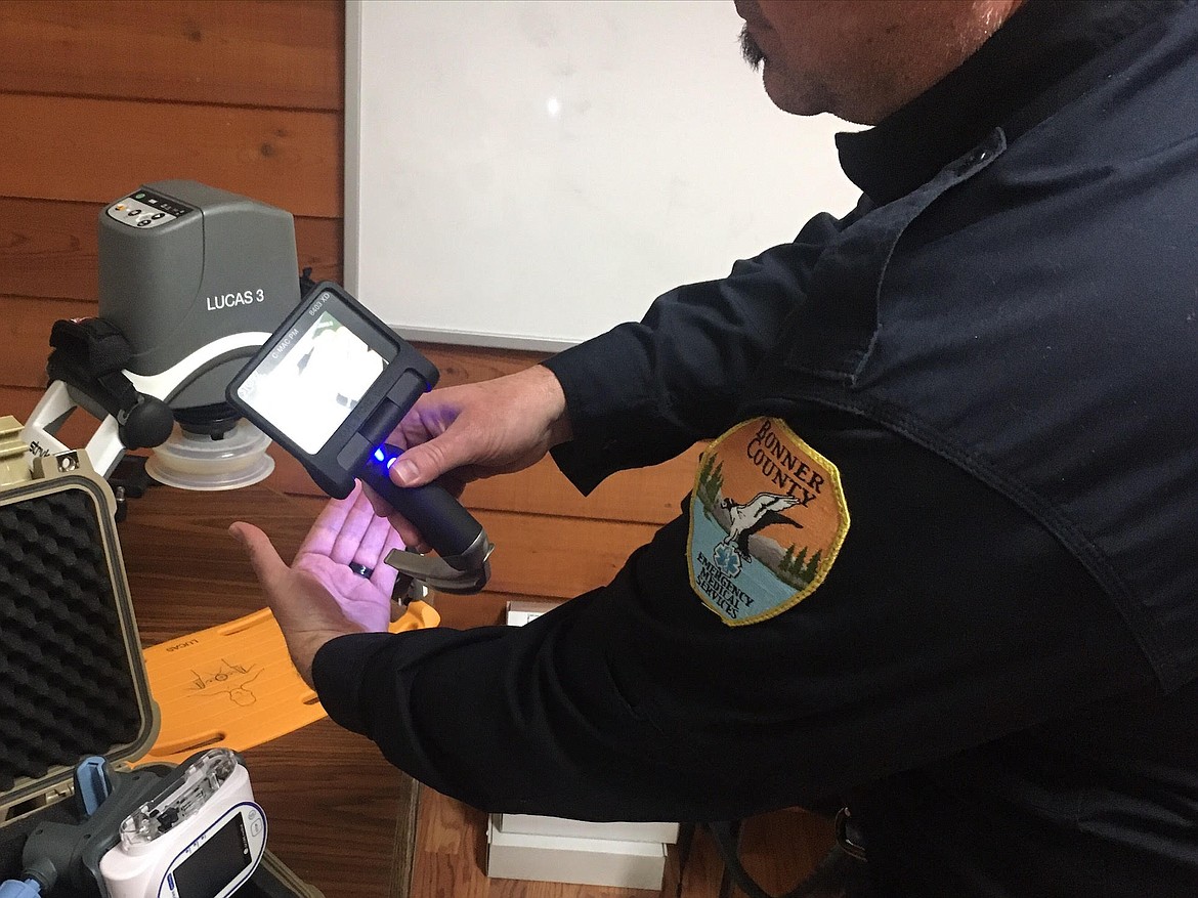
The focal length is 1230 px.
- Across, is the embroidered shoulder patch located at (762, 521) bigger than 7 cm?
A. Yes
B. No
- A
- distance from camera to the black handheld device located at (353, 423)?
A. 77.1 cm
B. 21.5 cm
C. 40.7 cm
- A
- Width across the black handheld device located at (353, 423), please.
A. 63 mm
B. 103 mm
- B
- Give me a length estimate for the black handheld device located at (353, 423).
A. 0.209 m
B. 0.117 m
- A
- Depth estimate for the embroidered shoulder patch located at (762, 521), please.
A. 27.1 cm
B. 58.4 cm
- B
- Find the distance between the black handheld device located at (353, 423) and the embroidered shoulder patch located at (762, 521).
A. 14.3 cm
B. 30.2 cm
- B
